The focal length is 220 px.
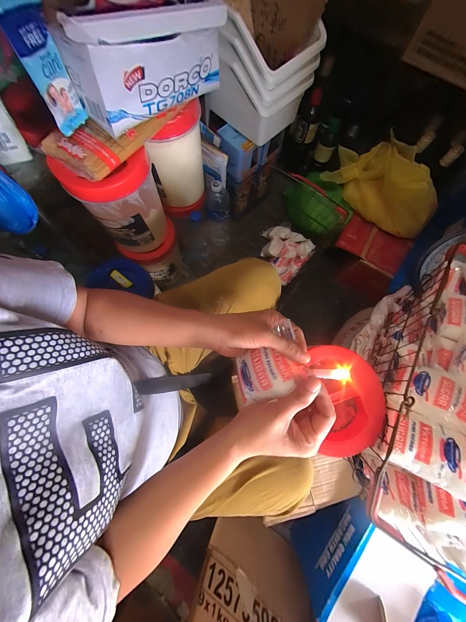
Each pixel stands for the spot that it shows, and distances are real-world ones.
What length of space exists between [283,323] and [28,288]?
10.67 inches

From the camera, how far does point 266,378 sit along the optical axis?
0.243 metres

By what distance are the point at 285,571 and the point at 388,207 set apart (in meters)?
1.004

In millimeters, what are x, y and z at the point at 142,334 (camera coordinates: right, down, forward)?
(-118, 31, 282)

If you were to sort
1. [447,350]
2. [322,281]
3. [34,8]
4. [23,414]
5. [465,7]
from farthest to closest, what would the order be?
[322,281] → [465,7] → [447,350] → [34,8] → [23,414]

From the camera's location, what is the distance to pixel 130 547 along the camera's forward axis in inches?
8.87

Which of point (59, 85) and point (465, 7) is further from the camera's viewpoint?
point (465, 7)

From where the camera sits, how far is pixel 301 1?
427 millimetres

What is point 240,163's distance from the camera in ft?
2.084

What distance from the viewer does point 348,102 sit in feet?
2.207

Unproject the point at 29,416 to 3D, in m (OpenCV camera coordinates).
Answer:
(-0.176, 0.091, 0.187)

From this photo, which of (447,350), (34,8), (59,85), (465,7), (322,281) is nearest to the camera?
(34,8)

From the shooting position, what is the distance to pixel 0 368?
17.0 centimetres

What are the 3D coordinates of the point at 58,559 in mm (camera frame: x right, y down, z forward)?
(-131, 187, 163)

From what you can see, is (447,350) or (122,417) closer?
(122,417)

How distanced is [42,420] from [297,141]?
982 millimetres

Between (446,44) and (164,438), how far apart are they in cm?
95.9

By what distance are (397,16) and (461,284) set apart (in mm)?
641

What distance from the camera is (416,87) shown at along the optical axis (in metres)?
0.602

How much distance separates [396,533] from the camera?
0.261m

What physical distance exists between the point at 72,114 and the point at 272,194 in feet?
2.415

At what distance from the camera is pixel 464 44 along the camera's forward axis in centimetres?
44.9

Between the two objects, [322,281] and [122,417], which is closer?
[122,417]
